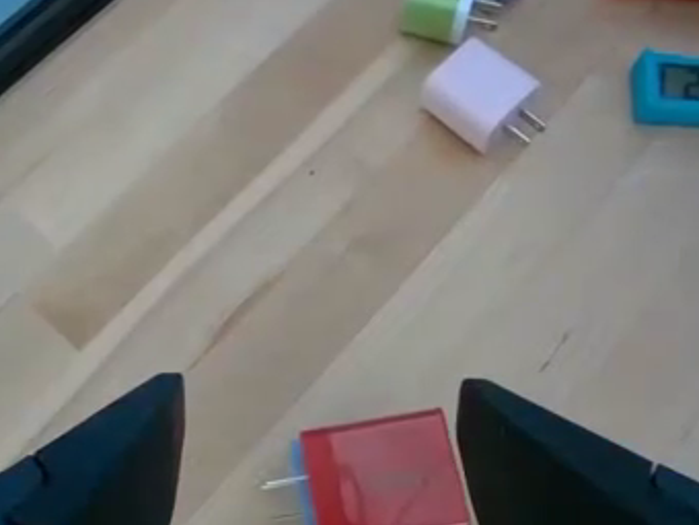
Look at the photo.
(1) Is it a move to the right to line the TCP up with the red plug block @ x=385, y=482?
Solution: Yes
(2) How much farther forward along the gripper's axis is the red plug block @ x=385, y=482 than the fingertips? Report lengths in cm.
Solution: 10.8 centimeters
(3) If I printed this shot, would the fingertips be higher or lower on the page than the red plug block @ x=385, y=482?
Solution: Higher
